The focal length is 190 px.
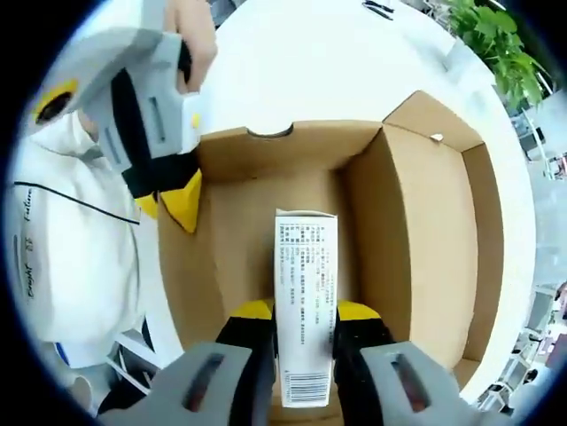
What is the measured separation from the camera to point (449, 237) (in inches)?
4.66

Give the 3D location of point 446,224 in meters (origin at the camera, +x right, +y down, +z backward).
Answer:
(0.122, 0.006, -0.118)

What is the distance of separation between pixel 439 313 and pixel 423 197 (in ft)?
0.335

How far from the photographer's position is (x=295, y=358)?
73mm

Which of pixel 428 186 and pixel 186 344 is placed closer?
pixel 186 344

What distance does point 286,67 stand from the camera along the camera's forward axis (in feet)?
0.709

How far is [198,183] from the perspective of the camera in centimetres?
11.6

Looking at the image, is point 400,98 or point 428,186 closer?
point 428,186

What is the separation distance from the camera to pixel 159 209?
9.4 cm

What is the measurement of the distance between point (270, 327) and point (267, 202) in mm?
132

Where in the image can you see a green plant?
(483,40)

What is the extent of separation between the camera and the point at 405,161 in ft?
0.358

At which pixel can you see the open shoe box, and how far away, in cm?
(426,221), 10.9 cm

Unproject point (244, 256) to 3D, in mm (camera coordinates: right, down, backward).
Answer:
(-54, 40, -178)

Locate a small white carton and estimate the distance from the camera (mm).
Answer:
(304, 311), 75 mm

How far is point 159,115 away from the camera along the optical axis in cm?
6.3

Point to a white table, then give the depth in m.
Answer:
(292, 61), 0.219 m

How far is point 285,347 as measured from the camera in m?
0.073

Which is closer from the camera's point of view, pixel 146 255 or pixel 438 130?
pixel 438 130

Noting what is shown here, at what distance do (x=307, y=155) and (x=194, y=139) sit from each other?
0.287ft

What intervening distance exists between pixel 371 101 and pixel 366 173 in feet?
0.521
